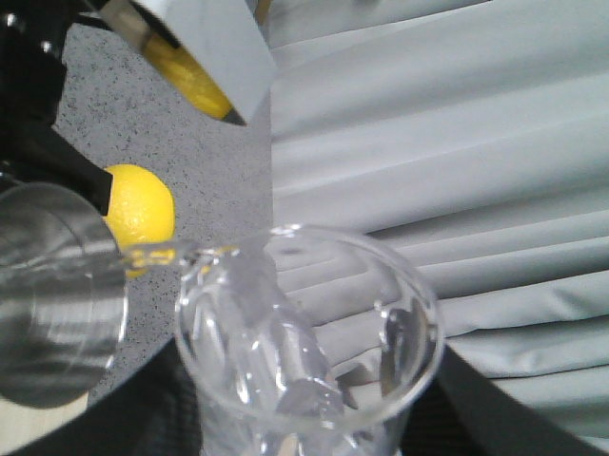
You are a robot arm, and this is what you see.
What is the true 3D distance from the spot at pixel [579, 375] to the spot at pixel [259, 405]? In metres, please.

Roughly 0.481 m

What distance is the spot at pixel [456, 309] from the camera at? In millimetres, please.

Roughly 535 mm

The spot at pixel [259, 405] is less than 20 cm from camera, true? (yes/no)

Yes

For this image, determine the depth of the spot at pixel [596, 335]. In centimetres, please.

Roughly 49.3 cm

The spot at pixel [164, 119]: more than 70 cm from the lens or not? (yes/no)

No

